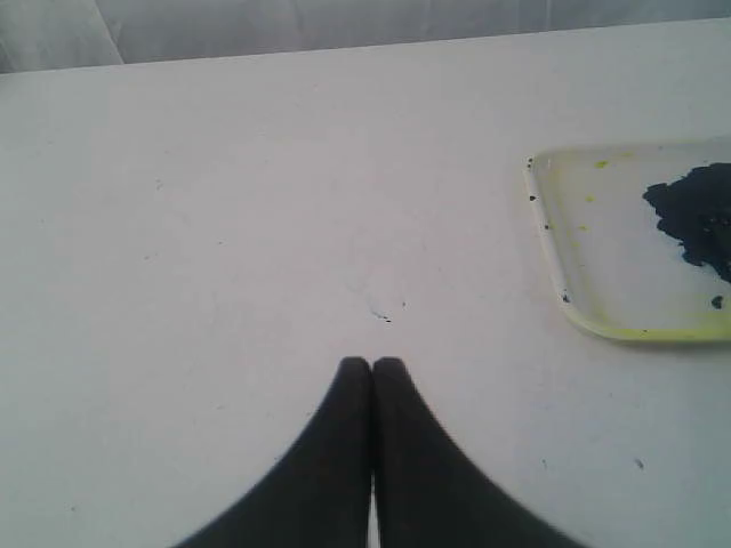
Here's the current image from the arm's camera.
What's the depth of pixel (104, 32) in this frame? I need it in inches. 30.2 in.
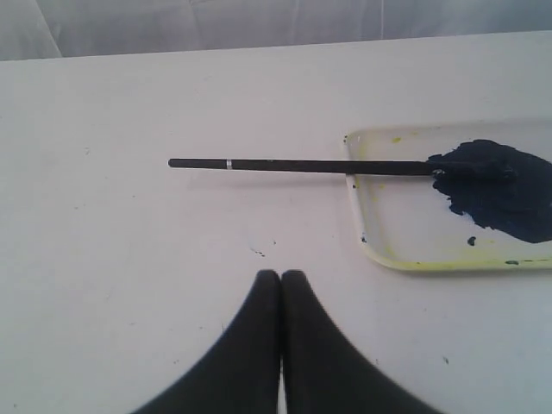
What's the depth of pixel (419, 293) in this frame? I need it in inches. 11.5 in.
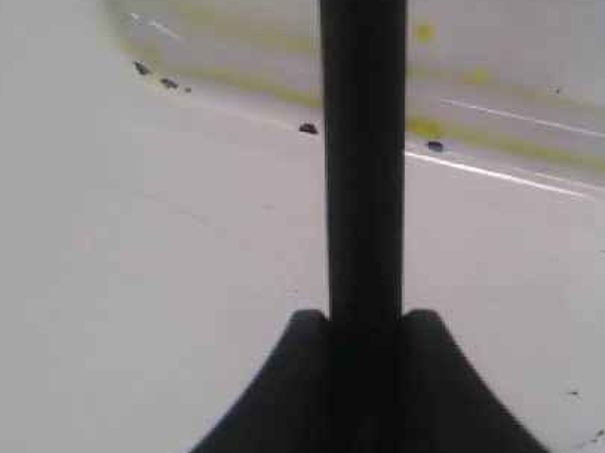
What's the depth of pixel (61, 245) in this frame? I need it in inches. 10.6 in.
